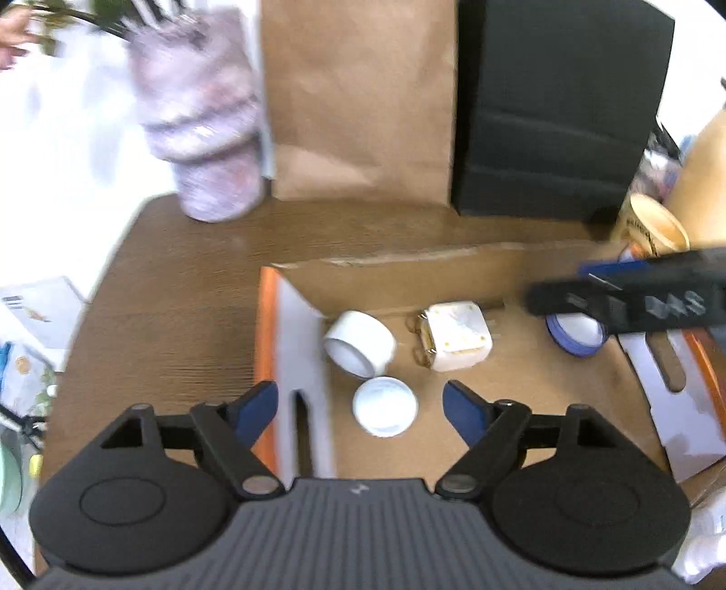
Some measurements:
pixel (424,132) distance from lens = 12.9 in.
pixel (414,413) z distance from camera = 8.4 in.
lens-to-pixel (496,230) distance = 14.2 in.
pixel (290,440) distance from viewpoint = 6.6 in.
pixel (357,306) depth from viewpoint = 10.5 in.
closer to camera (pixel (463,244) vs pixel (412,263)) = Pixel (412,263).
